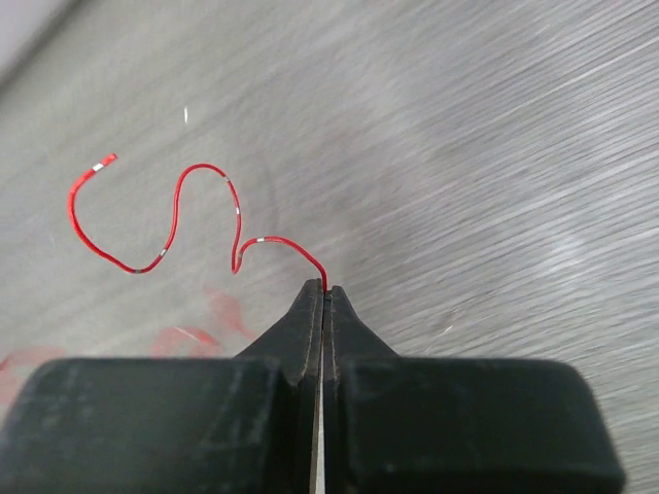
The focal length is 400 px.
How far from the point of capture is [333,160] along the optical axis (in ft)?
0.614

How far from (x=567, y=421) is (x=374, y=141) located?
16.2 centimetres

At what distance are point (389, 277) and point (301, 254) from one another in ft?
0.143

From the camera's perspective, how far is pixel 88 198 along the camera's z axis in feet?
0.736

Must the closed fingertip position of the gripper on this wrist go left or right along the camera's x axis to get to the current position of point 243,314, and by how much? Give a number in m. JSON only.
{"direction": "left", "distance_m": 0.042}

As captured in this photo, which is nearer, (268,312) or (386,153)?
(386,153)

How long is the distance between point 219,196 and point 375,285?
90 millimetres

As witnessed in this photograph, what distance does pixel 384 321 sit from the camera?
0.188 m

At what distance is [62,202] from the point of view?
0.229m

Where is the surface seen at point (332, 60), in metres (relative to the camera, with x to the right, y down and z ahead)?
(0.000, -0.085, 0.183)

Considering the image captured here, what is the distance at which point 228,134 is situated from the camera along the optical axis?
199 millimetres

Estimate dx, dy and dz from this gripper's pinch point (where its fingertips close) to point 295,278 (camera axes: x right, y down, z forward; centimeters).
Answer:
(-1.5, -0.2, 4.8)

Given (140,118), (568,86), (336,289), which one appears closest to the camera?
(336,289)

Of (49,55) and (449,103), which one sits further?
(49,55)

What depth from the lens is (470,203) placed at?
17.4cm

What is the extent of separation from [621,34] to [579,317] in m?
0.112

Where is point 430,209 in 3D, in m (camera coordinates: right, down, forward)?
(0.044, -0.016, 0.178)

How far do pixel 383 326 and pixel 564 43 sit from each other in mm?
140

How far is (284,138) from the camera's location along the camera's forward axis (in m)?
0.192

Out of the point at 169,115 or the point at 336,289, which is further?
the point at 169,115

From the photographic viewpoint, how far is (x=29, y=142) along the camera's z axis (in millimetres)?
231

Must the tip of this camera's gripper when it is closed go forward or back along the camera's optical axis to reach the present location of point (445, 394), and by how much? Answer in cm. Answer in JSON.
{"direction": "back", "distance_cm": 11.6}

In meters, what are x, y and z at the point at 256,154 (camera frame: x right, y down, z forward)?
(-0.036, -0.045, 0.196)

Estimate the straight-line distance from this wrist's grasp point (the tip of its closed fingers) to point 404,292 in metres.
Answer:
0.051

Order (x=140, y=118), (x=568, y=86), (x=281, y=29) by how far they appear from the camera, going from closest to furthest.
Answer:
1. (x=568, y=86)
2. (x=281, y=29)
3. (x=140, y=118)

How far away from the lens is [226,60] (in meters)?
0.196

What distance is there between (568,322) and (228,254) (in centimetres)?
16.0
